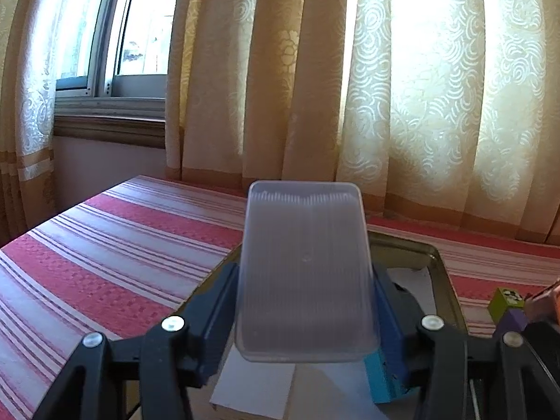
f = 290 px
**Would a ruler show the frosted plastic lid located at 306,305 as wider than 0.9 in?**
Yes.

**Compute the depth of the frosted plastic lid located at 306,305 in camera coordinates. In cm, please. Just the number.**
9.7

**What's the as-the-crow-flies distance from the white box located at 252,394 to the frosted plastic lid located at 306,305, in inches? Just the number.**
3.2

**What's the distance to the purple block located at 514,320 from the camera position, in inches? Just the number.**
7.7

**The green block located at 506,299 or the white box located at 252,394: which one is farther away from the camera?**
green block

